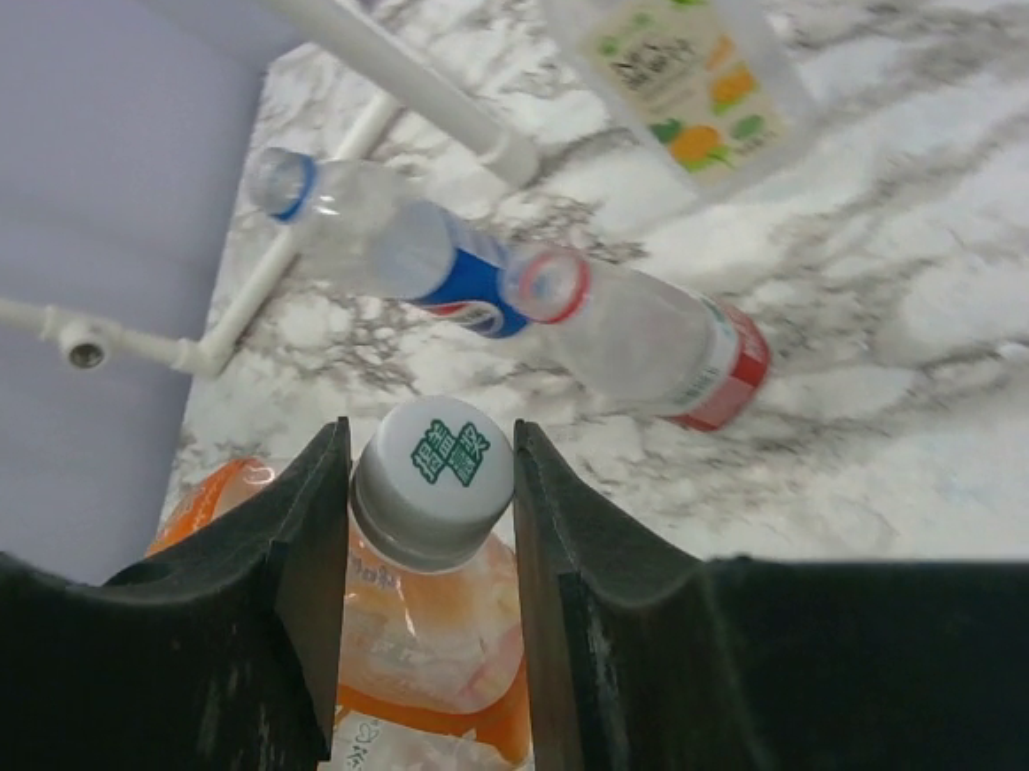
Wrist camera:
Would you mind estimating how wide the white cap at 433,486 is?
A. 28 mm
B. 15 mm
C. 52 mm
A.
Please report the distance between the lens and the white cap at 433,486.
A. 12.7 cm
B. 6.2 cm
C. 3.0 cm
A.
